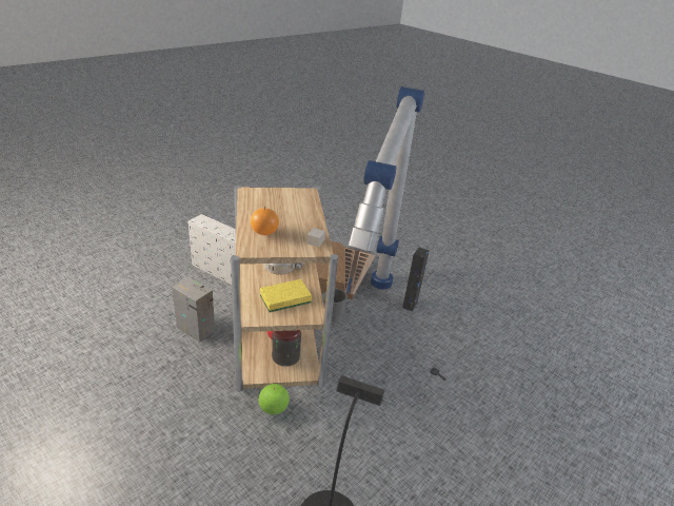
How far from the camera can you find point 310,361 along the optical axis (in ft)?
4.499

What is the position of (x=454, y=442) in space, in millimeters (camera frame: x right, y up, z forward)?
(285, -459, 1215)

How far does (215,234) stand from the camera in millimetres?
1569

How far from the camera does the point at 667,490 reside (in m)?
1.156

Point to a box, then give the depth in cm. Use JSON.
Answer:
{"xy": [415, 278], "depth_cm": 154.0}

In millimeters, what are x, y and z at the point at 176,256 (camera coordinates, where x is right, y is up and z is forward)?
(-560, -13, 1743)

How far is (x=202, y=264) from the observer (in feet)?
5.493

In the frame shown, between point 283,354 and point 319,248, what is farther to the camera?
point 283,354

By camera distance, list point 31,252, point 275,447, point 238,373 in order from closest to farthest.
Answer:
point 275,447 → point 238,373 → point 31,252

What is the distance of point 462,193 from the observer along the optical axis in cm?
235.5

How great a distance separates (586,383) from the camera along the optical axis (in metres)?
1.415

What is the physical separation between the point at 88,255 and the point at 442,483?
1329mm

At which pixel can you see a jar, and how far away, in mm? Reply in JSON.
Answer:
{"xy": [285, 347], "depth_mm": 1300}

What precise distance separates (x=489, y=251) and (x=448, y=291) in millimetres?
347

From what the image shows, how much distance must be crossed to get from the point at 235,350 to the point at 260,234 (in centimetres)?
29.4

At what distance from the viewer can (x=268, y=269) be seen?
1353 millimetres

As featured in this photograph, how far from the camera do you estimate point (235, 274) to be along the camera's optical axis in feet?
3.525

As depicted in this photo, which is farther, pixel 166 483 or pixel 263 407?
pixel 263 407

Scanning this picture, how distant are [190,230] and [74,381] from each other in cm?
56.9

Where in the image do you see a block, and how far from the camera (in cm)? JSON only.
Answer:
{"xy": [316, 237], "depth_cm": 111.2}
